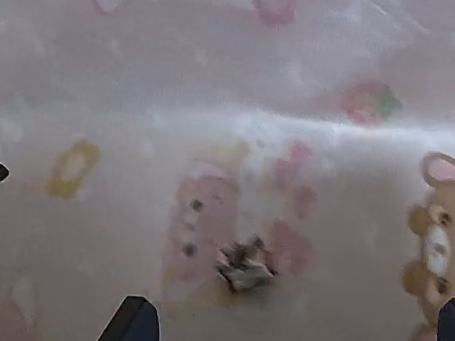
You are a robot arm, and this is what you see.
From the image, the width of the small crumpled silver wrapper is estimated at 20 millimeters.
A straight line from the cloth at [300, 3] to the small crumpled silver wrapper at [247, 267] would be 101 millimeters long.
